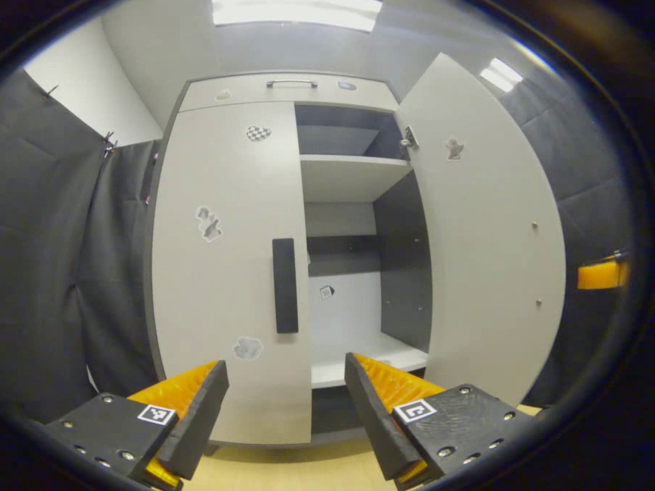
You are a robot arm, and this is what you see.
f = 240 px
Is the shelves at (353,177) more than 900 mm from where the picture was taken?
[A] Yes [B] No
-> B
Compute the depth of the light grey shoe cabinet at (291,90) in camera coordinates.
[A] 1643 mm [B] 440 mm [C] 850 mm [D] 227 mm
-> B
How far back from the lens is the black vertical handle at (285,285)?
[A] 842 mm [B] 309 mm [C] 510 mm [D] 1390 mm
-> B
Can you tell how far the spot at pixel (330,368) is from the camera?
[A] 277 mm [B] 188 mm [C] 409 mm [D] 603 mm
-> C
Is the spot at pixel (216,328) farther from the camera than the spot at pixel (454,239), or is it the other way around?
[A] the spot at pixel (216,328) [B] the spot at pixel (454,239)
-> B
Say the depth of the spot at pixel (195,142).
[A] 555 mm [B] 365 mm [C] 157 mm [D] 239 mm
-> B
